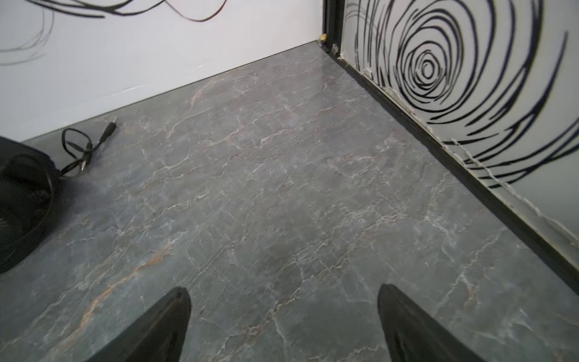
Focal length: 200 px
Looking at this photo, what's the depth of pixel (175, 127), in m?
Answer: Maybe 0.287 meters.
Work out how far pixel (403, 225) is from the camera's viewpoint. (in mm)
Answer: Close to 170 millimeters.
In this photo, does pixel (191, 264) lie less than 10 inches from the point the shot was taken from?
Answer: yes
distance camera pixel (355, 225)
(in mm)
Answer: 176 millimeters from the camera.
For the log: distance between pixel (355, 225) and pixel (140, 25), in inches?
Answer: ~15.8 inches
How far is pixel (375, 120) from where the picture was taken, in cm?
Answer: That's 23.9 centimeters.
